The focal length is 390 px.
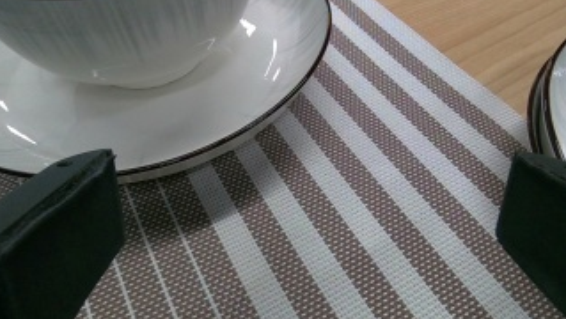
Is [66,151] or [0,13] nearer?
[0,13]

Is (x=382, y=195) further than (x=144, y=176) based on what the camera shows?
Yes

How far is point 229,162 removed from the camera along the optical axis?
6.53 inches

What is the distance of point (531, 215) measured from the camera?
0.265 ft

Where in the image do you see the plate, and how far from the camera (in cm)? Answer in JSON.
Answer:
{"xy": [130, 123], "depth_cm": 17.4}

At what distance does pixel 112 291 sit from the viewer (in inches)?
5.22

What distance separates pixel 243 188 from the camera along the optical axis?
15.8cm

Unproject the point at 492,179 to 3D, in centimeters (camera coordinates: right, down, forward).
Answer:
(8.8, 0.9, 16.0)

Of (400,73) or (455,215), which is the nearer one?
(455,215)

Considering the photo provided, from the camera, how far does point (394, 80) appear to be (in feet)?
0.65

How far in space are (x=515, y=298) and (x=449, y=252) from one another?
0.083 feet

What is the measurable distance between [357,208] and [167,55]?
0.09m

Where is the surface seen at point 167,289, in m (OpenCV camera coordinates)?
(-0.040, 0.046, 0.133)

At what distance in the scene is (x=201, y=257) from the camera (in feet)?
0.46

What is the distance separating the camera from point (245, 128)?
134mm

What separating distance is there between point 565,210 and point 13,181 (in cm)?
18.9

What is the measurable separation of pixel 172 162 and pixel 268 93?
2.54 inches

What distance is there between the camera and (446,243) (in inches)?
5.63
